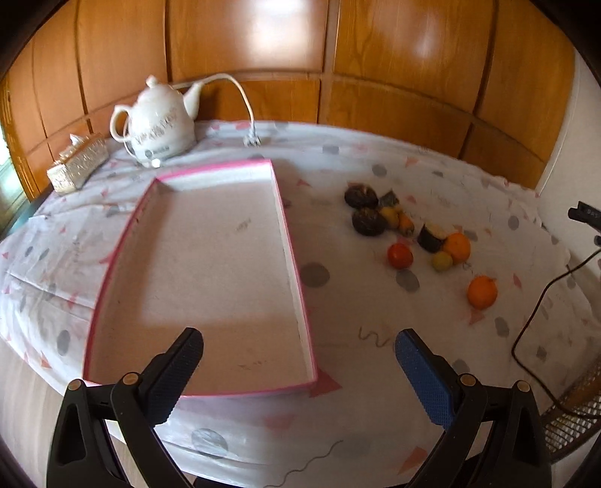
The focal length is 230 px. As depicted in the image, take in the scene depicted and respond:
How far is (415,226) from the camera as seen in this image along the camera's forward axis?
305 mm

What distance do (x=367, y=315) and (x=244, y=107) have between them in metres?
0.53

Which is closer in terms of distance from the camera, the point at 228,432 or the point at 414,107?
the point at 228,432

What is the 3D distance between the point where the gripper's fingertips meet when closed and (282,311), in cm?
6.6

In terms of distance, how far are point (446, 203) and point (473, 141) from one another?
289 millimetres

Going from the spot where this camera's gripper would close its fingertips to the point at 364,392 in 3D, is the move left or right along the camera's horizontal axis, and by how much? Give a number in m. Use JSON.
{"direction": "right", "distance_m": 0.052}

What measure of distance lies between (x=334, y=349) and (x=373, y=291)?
2.97 inches

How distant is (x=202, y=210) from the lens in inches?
11.15

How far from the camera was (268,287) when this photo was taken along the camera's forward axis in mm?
210

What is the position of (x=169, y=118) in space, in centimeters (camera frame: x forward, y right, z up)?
(34.2, -25.9, 28.6)

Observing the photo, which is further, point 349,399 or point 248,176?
point 248,176

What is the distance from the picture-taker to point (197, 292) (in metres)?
0.20

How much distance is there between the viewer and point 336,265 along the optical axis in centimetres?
23.9

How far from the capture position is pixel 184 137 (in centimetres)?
40.0

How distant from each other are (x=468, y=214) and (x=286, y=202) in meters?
0.35

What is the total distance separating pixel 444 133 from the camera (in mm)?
435

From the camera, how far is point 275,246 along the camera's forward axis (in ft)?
0.80

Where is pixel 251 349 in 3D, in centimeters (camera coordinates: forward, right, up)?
(17.1, -3.8, -7.0)

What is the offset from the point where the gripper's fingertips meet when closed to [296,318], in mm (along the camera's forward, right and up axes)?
(61, -2, -14)

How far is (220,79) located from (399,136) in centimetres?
45.6

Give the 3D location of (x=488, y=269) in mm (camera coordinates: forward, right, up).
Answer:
(259, 282, -13)

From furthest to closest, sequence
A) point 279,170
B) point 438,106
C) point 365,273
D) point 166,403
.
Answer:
point 438,106
point 279,170
point 365,273
point 166,403

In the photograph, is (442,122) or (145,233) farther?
(442,122)

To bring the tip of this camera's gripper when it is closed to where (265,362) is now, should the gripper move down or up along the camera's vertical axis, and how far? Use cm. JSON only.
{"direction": "down", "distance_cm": 4.4}

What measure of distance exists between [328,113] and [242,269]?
444 millimetres

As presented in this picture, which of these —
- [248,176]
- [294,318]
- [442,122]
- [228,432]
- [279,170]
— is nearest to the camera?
[228,432]

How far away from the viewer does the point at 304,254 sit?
245mm
